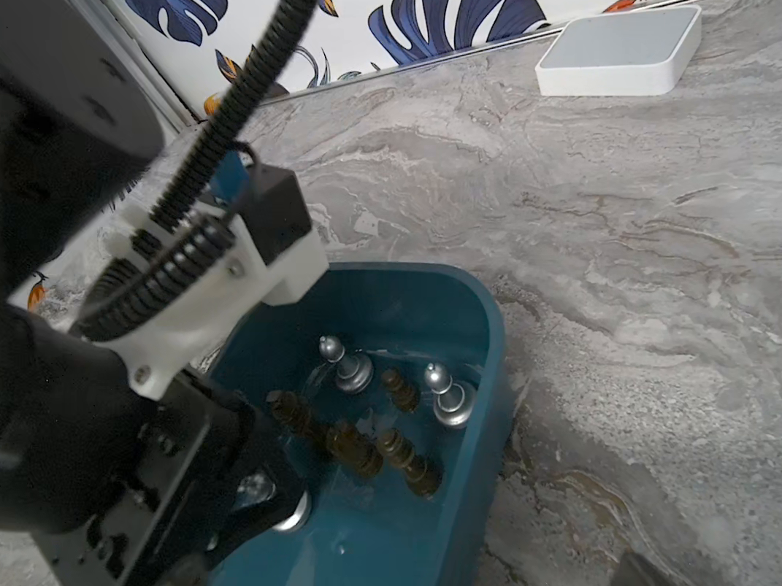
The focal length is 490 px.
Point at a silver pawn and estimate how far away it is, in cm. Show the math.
Pixel: (350, 364)
Edges: (335, 336), (361, 390)
Size in the image = sqrt((361 - 335)^2 + (390 - 336)^2) = 60 px
True size ≈ 3.5 cm
Distance = focal length * true size / size in the image = 490 * 3.5 / 60 = 28.6 cm
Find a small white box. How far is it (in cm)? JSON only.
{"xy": [628, 51], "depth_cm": 36.3}
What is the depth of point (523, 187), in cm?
35.6
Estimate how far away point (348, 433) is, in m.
0.248
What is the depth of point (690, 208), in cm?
28.6
